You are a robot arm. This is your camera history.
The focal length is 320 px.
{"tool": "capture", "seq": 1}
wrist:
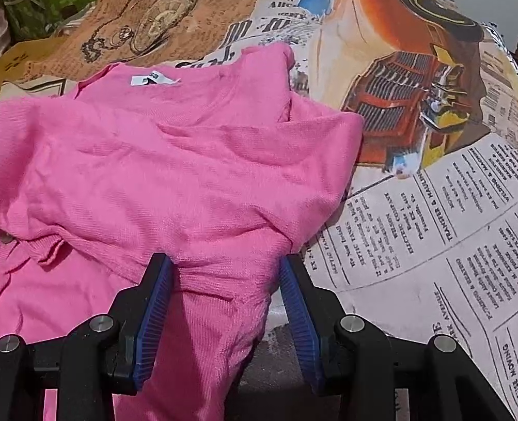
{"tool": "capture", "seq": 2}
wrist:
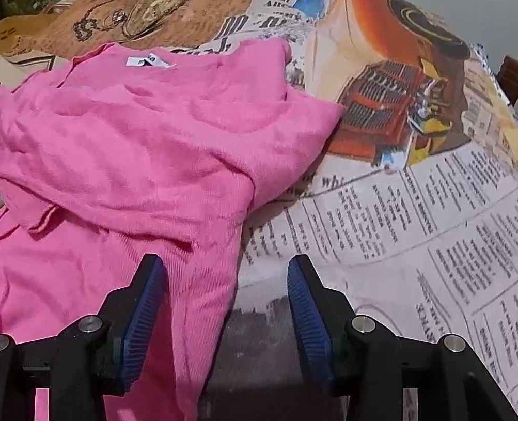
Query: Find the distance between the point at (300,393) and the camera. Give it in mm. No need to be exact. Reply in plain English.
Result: I'd say 107 millimeters.
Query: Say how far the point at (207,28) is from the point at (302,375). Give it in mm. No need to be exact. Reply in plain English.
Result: Around 380 millimeters.
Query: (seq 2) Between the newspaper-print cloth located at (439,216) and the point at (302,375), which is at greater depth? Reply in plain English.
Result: The more distant is the newspaper-print cloth located at (439,216).
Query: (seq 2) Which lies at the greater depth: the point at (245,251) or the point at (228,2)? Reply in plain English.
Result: Probably the point at (228,2).
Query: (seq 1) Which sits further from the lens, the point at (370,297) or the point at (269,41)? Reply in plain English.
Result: Probably the point at (269,41).
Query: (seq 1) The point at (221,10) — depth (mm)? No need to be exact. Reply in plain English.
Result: 392 millimeters, roughly.
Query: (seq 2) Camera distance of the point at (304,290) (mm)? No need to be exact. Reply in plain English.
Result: Roughly 101 millimeters from the viewpoint.
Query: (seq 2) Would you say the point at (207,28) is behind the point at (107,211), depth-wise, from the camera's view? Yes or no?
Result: yes
